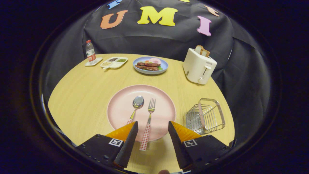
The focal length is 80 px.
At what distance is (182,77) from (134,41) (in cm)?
58.4

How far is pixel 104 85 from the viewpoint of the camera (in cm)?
28.0

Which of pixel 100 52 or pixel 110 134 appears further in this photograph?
pixel 100 52

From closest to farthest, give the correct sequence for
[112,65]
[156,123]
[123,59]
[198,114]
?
[156,123]
[198,114]
[112,65]
[123,59]

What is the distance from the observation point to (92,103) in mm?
202

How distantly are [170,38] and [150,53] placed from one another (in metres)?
0.270

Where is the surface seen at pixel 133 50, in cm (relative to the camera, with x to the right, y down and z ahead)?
(-21.6, -42.1, 64.1)

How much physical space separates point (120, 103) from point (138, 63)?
0.858ft

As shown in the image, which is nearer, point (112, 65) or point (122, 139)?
point (122, 139)

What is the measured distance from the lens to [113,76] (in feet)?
1.099

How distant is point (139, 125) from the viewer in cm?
18.3

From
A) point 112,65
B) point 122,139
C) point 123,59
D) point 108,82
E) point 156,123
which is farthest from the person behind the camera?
point 123,59

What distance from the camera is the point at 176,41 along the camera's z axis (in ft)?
1.881

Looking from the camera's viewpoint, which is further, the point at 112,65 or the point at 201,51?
the point at 112,65

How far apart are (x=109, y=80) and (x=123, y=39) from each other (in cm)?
56.0

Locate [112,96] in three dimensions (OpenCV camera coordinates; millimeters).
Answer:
(-134, 30, 209)

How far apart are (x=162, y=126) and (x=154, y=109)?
0.213ft

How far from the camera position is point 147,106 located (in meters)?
0.236

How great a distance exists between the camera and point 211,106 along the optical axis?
27.3cm

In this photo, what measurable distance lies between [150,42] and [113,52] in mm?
407

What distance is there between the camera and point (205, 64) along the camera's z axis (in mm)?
288

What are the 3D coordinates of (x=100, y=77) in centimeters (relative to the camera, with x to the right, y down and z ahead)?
(-28.2, -6.2, 31.5)

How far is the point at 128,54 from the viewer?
0.583 meters
